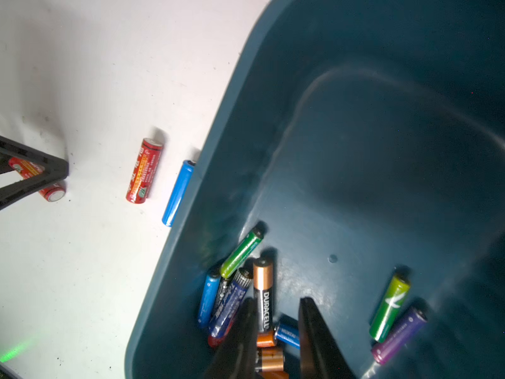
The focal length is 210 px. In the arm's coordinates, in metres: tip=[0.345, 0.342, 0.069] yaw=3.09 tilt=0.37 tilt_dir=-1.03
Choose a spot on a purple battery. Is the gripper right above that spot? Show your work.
Purple battery: pixel (412, 321)
Where the gripper would land: (291, 251)
Gap right in the image ≈ 0.079 m
Gap up in the image ≈ -0.034 m
Image right, in the arm's axes = (cos(yaw), sin(yaw)) = (cos(3.09), sin(3.09)) = (-0.999, 0.052)
Image up, in the arm's axes = (-sin(yaw), cos(yaw)) = (-0.052, -0.999)
Move = gap right × image right + gap up × image up = 0.079 × (-0.999, 0.052) + (-0.034) × (-0.052, -0.999) = (-0.077, 0.038) m
Target = tip + move = (0.345, 0.342) + (-0.077, 0.038) = (0.268, 0.380) m
Distance to move = √((-0.077)² + 0.038²) = 0.086 m
Lined up (within 0.02 m)? 0.086 ≥ 0.02, so no
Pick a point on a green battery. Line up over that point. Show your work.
Green battery: pixel (400, 286)
Where the gripper would land: (291, 251)
Gap right in the image ≈ 0.069 m
Gap up in the image ≈ -0.011 m
Image right, in the arm's axes = (cos(yaw), sin(yaw)) = (cos(3.09), sin(3.09)) = (-0.999, 0.052)
Image up, in the arm's axes = (-sin(yaw), cos(yaw)) = (-0.052, -0.999)
Move = gap right × image right + gap up × image up = 0.069 × (-0.999, 0.052) + (-0.011) × (-0.052, -0.999) = (-0.068, 0.015) m
Target = tip + move = (0.345, 0.342) + (-0.068, 0.015) = (0.277, 0.357) m
Distance to move = √((-0.068)² + 0.015²) = 0.070 m
Already lined up (within 0.02 m)? 0.070 ≥ 0.02, so no
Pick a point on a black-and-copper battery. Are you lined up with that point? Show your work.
Black-and-copper battery: pixel (263, 263)
Where the gripper would land: (291, 251)
Gap right in the image ≈ -0.019 m
Gap up in the image ≈ -0.007 m
Image right, in the arm's axes = (cos(yaw), sin(yaw)) = (cos(3.09), sin(3.09)) = (-0.999, 0.052)
Image up, in the arm's axes = (-sin(yaw), cos(yaw)) = (-0.052, -0.999)
Move = gap right × image right + gap up × image up = -0.019 × (-0.999, 0.052) + (-0.007) × (-0.052, -0.999) = (0.019, 0.006) m
Target = tip + move = (0.345, 0.342) + (0.019, 0.006) = (0.364, 0.348) m
Distance to move = √(0.019² + 0.006²) = 0.01992 m
Lined up (within 0.02 m)? 0.01992 < 0.02, so yes
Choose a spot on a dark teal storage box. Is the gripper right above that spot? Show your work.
Dark teal storage box: pixel (391, 141)
Where the gripper would land: (291, 251)
Gap right in the image ≈ 0.058 m
Gap up in the image ≈ 0.071 m
Image right, in the arm's axes = (cos(yaw), sin(yaw)) = (cos(3.09), sin(3.09)) = (-0.999, 0.052)
Image up, in the arm's axes = (-sin(yaw), cos(yaw)) = (-0.052, -0.999)
Move = gap right × image right + gap up × image up = 0.058 × (-0.999, 0.052) + 0.071 × (-0.052, -0.999) = (-0.062, -0.068) m
Target = tip + move = (0.345, 0.342) + (-0.062, -0.068) = (0.283, 0.274) m
Distance to move = √((-0.062)² + (-0.068)²) = 0.092 m
Lined up (within 0.02 m)? 0.092 ≥ 0.02, so no
